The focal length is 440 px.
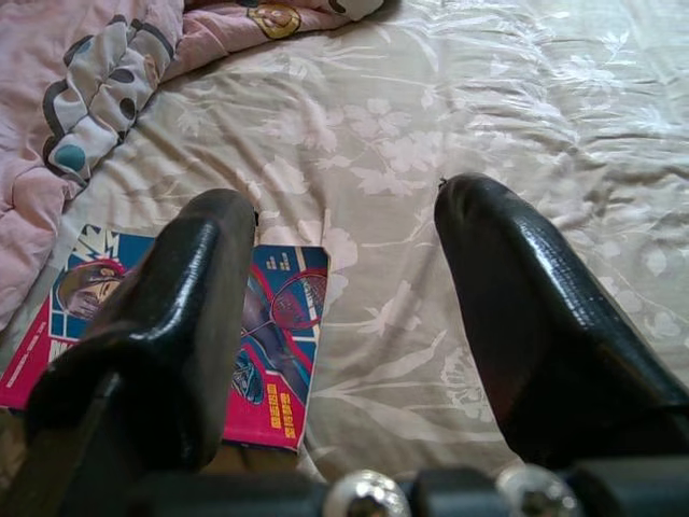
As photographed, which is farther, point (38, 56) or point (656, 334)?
point (38, 56)

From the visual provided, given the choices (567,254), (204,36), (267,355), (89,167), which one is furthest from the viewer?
(204,36)

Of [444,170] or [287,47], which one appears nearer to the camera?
[444,170]

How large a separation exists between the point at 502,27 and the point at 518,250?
2.221 feet

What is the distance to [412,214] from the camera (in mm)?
398

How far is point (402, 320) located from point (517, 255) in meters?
0.275

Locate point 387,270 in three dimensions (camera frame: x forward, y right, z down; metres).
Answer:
(0.360, 0.039, 0.014)

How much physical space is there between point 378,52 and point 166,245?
1.869 ft

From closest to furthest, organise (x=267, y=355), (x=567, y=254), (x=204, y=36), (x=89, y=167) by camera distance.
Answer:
(x=567, y=254) < (x=267, y=355) < (x=89, y=167) < (x=204, y=36)

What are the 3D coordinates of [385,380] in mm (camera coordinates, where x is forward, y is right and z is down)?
(307, 32, 90)

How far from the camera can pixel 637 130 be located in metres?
0.481

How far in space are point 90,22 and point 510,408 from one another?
0.581 m

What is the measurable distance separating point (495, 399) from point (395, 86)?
0.503 m

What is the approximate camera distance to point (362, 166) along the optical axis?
43.5 cm

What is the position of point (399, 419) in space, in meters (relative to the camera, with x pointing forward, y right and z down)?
(0.293, 0.041, 0.113)

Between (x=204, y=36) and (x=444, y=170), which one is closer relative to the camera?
(x=444, y=170)

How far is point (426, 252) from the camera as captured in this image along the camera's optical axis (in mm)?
373

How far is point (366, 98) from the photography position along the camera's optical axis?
0.505m

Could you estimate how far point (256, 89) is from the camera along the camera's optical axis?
0.506m

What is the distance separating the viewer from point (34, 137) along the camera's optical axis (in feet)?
1.312

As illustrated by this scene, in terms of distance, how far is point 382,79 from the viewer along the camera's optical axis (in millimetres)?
530

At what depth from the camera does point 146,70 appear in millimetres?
467

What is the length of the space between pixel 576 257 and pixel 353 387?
10.13 inches
